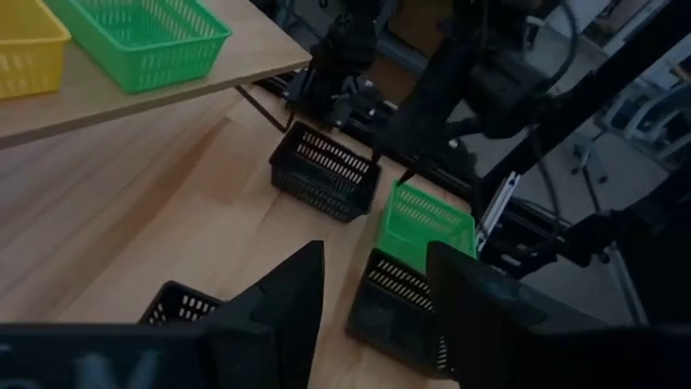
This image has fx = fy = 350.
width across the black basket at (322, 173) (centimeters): 16.1
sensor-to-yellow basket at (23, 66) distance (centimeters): 24.8
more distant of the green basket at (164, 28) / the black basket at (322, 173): black basket
